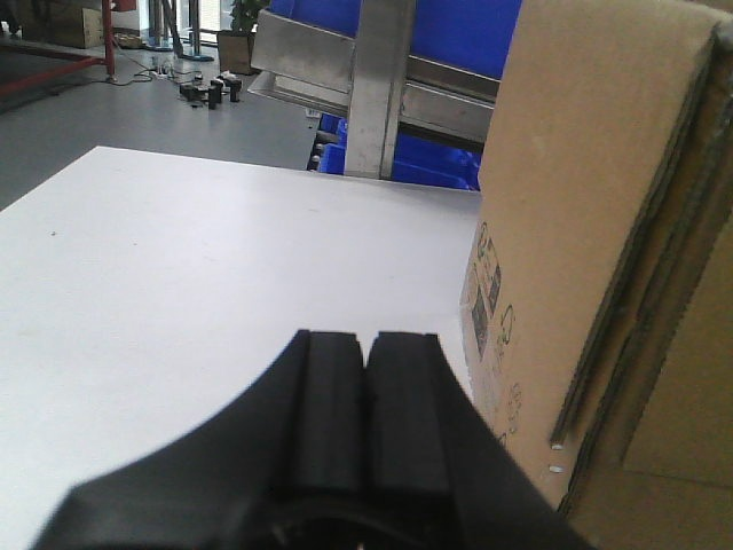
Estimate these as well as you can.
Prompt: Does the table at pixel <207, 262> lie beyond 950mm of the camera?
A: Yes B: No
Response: B: No

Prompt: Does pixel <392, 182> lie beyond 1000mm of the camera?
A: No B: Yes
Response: A: No

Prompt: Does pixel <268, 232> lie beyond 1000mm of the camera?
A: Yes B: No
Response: B: No

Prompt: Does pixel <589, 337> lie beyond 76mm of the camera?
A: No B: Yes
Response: B: Yes

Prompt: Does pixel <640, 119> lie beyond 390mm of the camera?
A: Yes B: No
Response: B: No

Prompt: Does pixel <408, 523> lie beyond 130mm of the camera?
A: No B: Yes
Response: A: No

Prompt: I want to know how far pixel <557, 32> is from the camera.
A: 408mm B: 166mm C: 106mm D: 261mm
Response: D: 261mm

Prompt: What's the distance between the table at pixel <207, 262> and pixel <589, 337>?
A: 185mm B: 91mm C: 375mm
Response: C: 375mm

